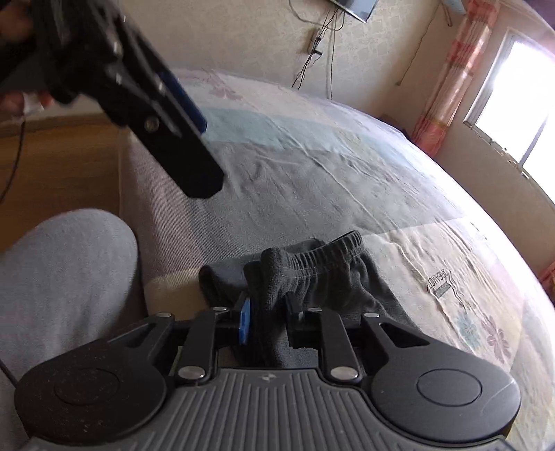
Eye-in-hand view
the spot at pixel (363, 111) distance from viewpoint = 2.05m
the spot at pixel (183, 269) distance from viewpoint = 0.22m
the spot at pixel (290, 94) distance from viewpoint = 0.91m
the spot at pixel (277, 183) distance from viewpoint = 0.37m
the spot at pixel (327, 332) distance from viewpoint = 0.08m
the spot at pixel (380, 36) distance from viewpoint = 1.47m
